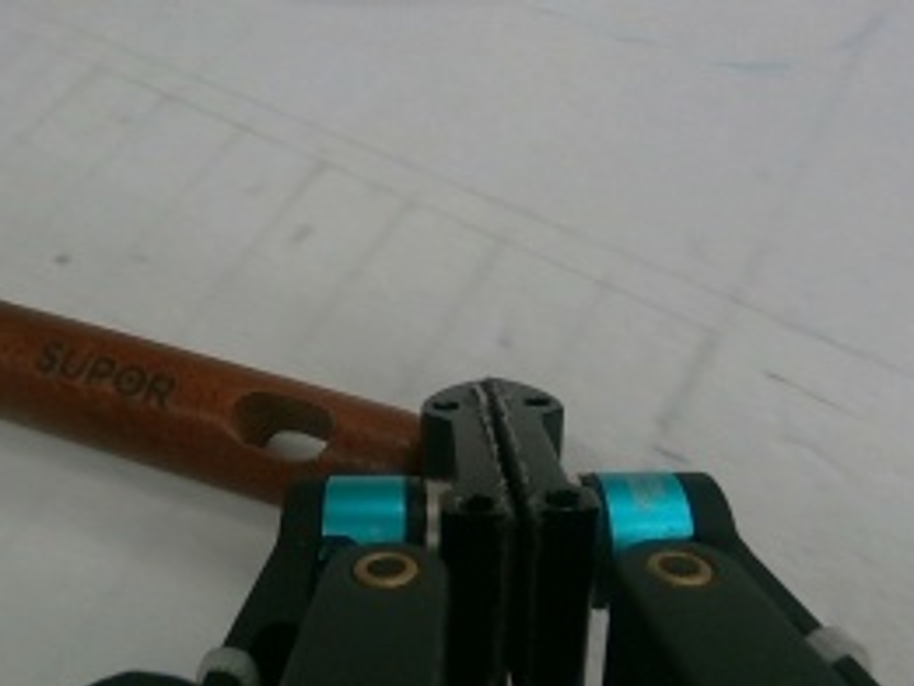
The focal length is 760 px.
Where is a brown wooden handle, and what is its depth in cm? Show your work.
Location: (176, 411)
Edge pixels: (28, 420), (57, 315)
Span in the image = √((57 - 28)² + (420 - 315)²) = 109 px
Actual span ≈ 1.6 cm
Distance = focal length · actual span / span in the image = 760 · 1.6 / 109 = 11.2 cm
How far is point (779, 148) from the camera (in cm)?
14.4
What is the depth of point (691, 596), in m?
0.062
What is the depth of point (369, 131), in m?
0.151
